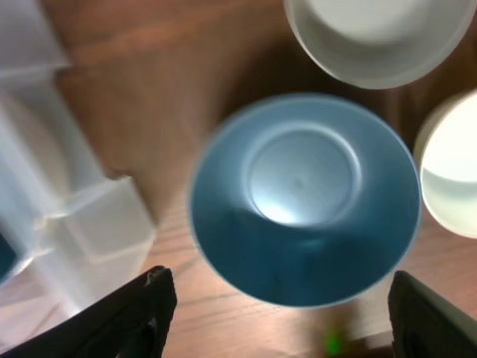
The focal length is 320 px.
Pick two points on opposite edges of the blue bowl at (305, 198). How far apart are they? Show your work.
True span ≈ 16.8 cm
Edge pixels: (189, 200), (420, 200)
Span in the image = 420 - 189 = 231 px
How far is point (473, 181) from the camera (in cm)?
29.0
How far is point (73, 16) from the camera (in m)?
0.25
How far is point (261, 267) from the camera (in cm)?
28.5
